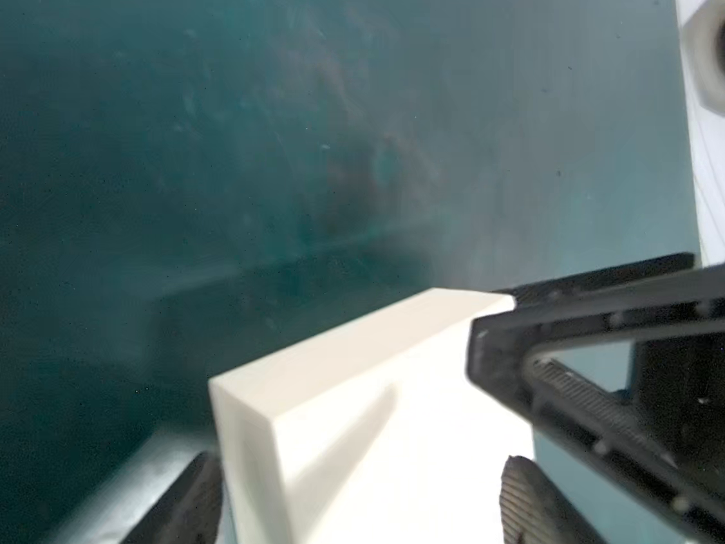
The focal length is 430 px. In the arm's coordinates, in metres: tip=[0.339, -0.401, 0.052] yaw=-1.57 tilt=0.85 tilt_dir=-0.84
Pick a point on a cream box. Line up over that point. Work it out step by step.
Cream box: at (338, 398)
Spot straight below the gripper: (363, 481)
Gap right in the picture ≈ -0.008 m
Gap up in the picture ≈ 0.018 m
Picture right, in the arm's axes = (cos(yaw), sin(yaw)) = (cos(-1.57), sin(-1.57)) = (0.001, -1.000)
Picture up, in the arm's axes = (-sin(yaw), cos(yaw)) = (1.000, 0.001)
Move = gap right × picture right + gap up × picture up = -0.008 × (0.001, -1.000) + 0.018 × (1.000, 0.001) = (0.018, 0.008) m
New position = tip + move = (0.339, -0.401) + (0.018, 0.008) = (0.357, -0.393) m
Distance to move = √(0.018² + 0.008²) = 0.01970 m
Lined up before moving (within 0.02 m)? 0.01970 < 0.02, so yes
